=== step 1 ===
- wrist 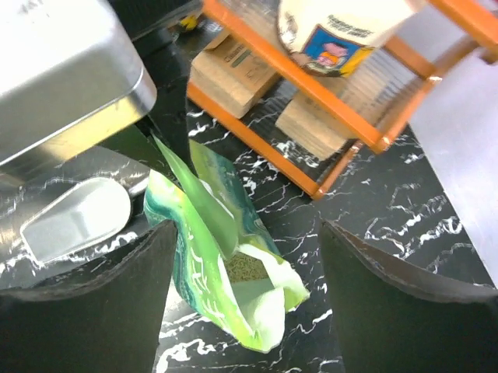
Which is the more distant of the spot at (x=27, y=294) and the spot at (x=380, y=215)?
spot at (x=380, y=215)

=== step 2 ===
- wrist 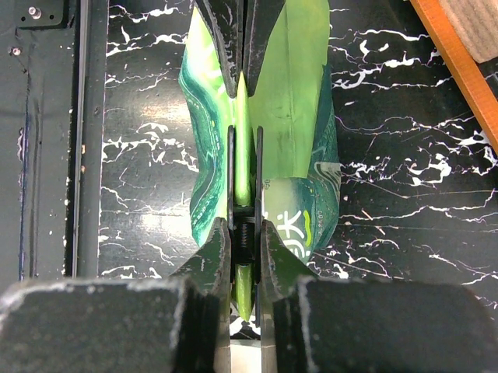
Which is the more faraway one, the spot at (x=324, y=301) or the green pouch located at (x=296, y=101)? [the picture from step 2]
green pouch located at (x=296, y=101)

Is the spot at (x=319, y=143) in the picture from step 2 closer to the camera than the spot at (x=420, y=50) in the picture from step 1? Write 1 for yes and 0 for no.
1

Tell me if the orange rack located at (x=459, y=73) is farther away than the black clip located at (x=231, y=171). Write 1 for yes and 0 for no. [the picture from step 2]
1

